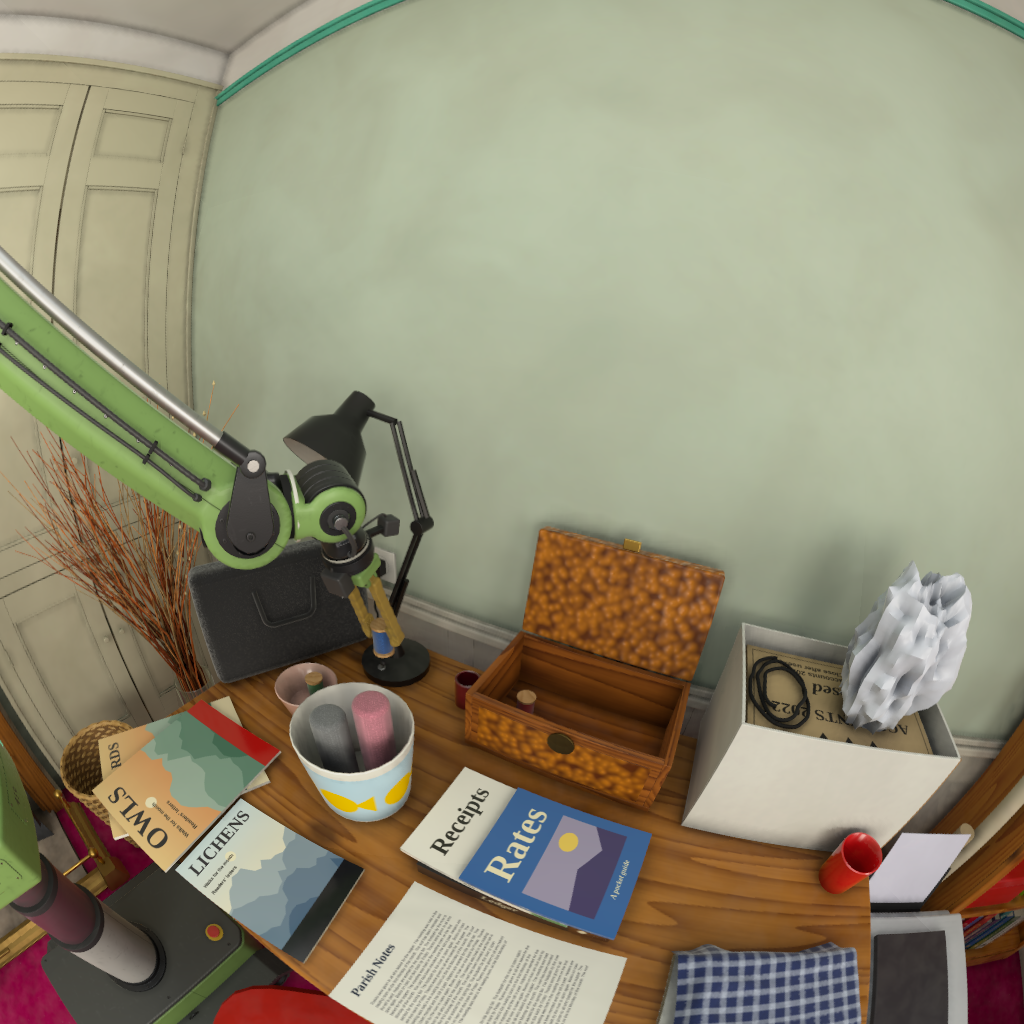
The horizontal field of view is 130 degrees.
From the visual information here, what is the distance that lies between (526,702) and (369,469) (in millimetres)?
613

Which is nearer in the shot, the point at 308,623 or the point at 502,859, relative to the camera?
the point at 502,859

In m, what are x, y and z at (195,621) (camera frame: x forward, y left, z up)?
(1.454, 1.267, -0.438)

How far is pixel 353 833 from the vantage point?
1.656 ft

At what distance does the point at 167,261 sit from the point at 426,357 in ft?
3.673

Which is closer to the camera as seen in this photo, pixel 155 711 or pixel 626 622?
pixel 626 622

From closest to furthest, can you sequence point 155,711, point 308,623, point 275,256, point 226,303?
point 308,623 < point 275,256 < point 226,303 < point 155,711

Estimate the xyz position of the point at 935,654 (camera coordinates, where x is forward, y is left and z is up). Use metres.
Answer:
(0.372, -0.541, -0.182)

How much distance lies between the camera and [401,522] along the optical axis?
0.998 meters

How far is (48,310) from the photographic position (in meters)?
0.188

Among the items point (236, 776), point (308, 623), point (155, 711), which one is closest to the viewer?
point (236, 776)

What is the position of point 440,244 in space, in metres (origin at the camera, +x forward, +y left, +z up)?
(0.755, 0.138, 0.516)

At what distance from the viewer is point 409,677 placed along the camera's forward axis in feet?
2.701

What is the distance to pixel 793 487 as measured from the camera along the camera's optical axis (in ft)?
2.064

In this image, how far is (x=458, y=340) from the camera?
80.4 centimetres

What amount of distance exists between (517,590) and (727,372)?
22.83 inches

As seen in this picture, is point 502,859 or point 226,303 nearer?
point 502,859

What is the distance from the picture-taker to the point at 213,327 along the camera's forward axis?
1.129m

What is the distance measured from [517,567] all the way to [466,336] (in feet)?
1.517

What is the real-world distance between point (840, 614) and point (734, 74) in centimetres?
96.6

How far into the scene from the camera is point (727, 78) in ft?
1.432

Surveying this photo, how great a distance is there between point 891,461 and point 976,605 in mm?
364

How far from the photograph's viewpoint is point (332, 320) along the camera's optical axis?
916mm
